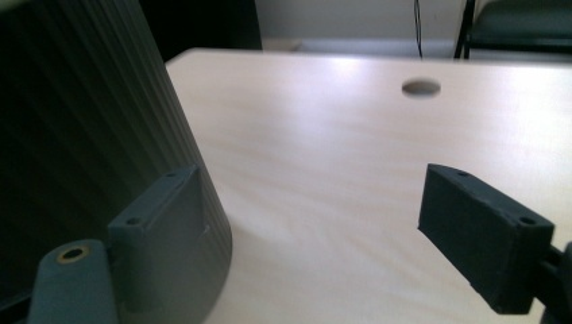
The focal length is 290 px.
Input: Is the bin wall near x=88, y=122 less than 300 mm away from where the picture was taken? (Y/N)
Output: Y
Input: Is it more than 600 mm from the camera to point x=507, y=115? (Y/N)
Output: N
Input: Please determine how far apart the bin wall near x=88, y=122 and point x=240, y=116 are. In millimetres, please. Leave out the unit.
Output: 325
